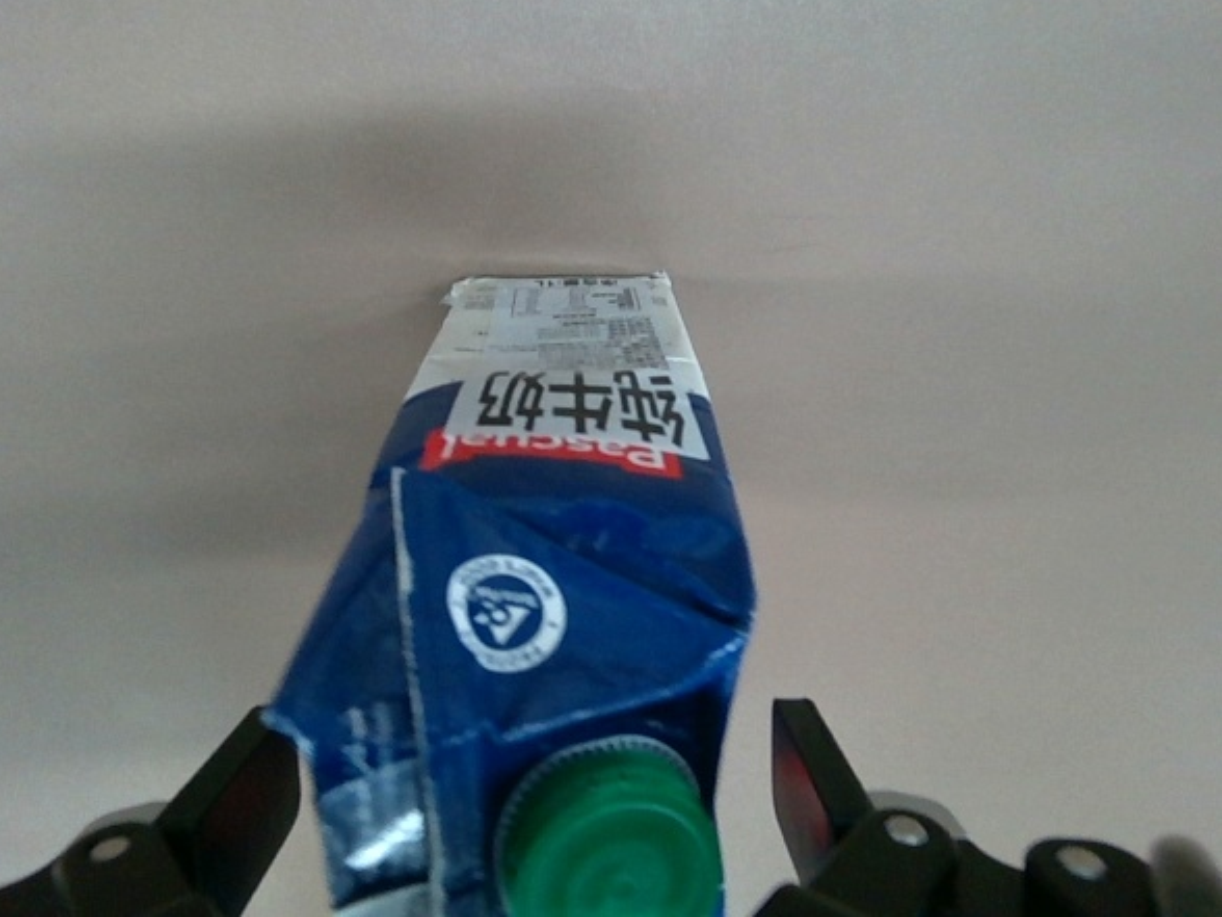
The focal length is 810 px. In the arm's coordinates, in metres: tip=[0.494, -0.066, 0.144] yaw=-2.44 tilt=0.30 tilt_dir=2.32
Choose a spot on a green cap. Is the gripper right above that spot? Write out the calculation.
Green cap: at (605, 834)
Spot straight below the gripper: (549, 423)
Offset right in the image ≈ 0.012 m
Offset up in the image ≈ 0.027 m, after correcting for the viewing angle (in raw pixels, the point is below the landing spot)
Image right, in the arm's axes = (cos(yaw), sin(yaw)) = (cos(-2.44), sin(-2.44)) = (-0.764, -0.645)
Image up, in the arm's axes = (-sin(yaw), cos(yaw)) = (0.645, -0.764)
Move = offset right × image right + offset up × image up = 0.012 × (-0.764, -0.645) + 0.027 × (0.645, -0.764) = (0.008, -0.028) m
Goal = tip + move = (0.494, -0.066) + (0.008, -0.028) = (0.502, -0.094) m
Length of the move = √(0.008² + (-0.028)²) = 0.029 m
Lined up (within 0.02 m)? 0.029 ≥ 0.02, so no
